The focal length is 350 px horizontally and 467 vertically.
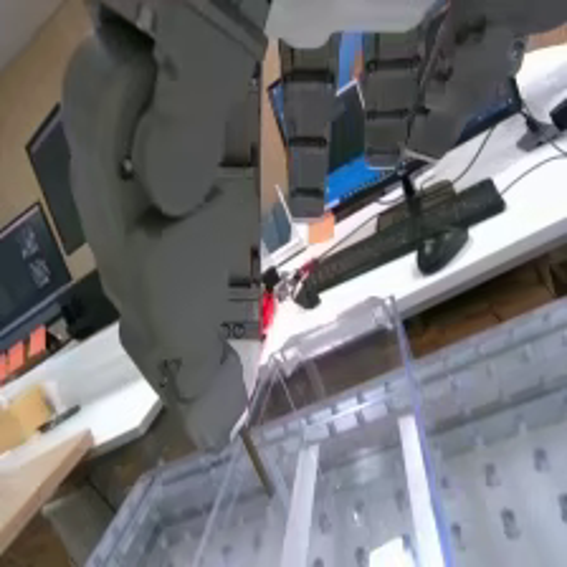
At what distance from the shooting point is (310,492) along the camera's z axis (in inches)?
9.43

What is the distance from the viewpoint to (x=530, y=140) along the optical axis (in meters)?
0.841

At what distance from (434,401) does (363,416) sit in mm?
58

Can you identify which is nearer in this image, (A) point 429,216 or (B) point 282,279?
(A) point 429,216

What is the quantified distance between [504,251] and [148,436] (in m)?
0.701

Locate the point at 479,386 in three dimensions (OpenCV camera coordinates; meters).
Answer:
(0.136, 0.056, 0.244)

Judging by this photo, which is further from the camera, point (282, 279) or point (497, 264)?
point (282, 279)

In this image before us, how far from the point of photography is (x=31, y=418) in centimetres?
107.8

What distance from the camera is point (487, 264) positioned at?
527 millimetres

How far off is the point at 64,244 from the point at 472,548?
1392 mm

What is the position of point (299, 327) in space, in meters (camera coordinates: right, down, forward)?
(0.025, 0.068, 0.689)

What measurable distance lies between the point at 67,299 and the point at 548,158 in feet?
4.429

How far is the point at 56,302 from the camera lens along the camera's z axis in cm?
115.5

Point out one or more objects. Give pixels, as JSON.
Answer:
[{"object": "thin brown rod", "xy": [261, 467]}, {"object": "clear container", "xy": [413, 398]}]

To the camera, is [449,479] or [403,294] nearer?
[449,479]

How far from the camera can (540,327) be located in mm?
253

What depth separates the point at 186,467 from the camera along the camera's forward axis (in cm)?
35.7

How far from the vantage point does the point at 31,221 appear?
4.012 feet
